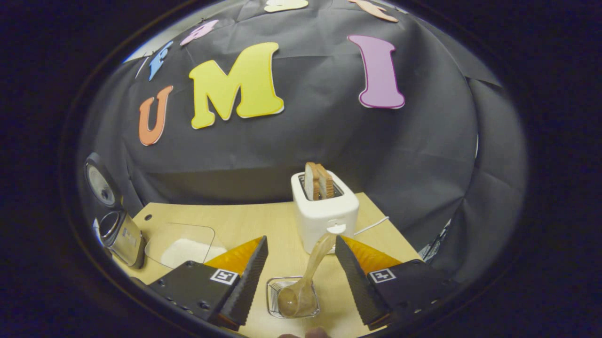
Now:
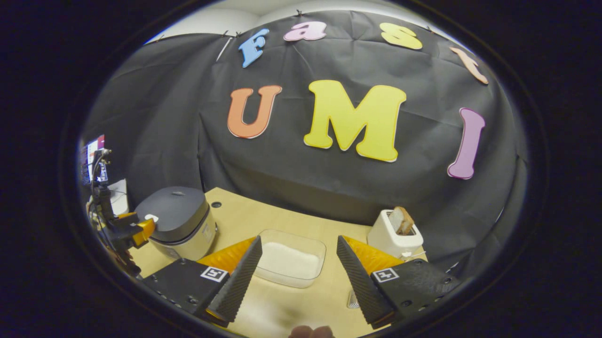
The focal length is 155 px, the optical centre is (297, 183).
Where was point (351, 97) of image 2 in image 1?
[223, 68]
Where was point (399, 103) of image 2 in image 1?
[271, 53]
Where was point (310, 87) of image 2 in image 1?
[190, 75]
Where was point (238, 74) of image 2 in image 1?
[145, 88]
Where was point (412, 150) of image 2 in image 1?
[301, 92]
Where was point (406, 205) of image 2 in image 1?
[323, 160]
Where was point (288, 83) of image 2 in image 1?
[178, 80]
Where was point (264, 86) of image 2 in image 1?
[160, 90]
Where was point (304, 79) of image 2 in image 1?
[187, 70]
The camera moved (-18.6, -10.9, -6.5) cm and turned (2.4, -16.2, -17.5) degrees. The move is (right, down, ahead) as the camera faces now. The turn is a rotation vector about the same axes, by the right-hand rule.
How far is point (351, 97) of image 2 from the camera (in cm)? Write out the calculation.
Match in image 1: (223, 68)
Lens distortion: too large to triangulate
Estimated depth ≈ 42.7 cm
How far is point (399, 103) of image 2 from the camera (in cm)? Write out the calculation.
Match in image 1: (271, 53)
Lens distortion: too large to triangulate
Estimated depth ≈ 35.1 cm
